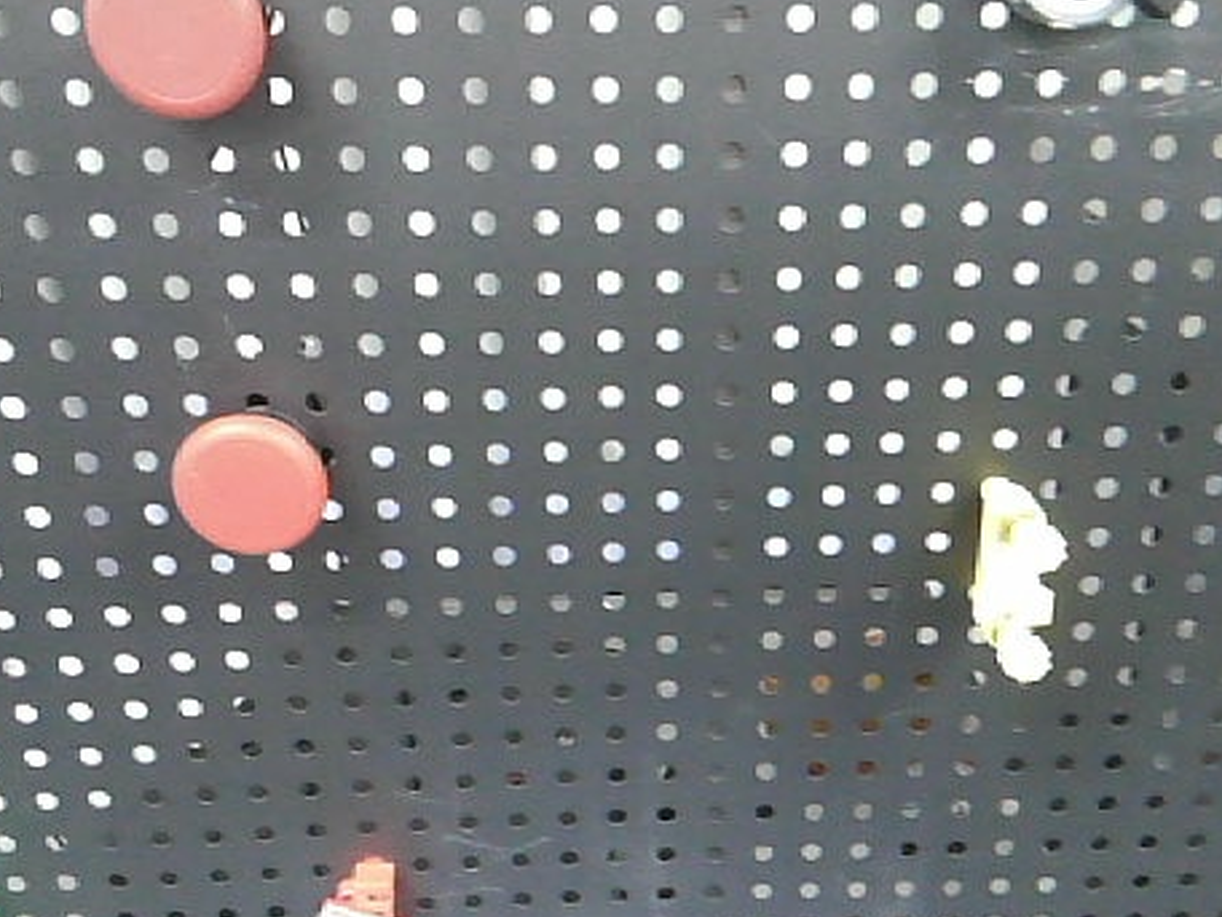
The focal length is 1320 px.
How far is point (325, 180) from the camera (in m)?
0.330
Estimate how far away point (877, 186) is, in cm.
33.9
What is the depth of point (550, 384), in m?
0.357
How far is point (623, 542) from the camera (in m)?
0.379
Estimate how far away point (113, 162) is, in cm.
32.7
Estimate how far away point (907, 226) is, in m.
0.343
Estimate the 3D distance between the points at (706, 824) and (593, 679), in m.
0.065
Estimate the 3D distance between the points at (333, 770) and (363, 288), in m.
0.151
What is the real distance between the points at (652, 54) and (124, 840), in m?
0.282
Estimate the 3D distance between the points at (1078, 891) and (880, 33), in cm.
28.2
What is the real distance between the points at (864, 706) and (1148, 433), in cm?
11.5
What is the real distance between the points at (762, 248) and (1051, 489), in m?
0.111
